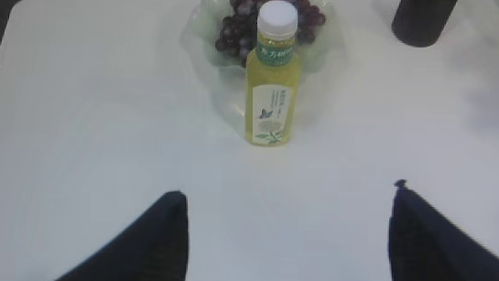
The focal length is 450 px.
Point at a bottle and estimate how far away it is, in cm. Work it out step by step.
Position in the image: (273, 64)
Opposite edges: (246, 72), (300, 74)
Apparent size = sqrt((300 - 246)^2 + (74 - 72)^2) = 54 px
Actual size ≈ 6.0 cm
Distance from the camera = focal length * actual size / apparent size = 450 * 6.0 / 54 = 50.0 cm
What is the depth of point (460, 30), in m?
0.756
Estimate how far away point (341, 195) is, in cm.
55.7
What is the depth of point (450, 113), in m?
0.648
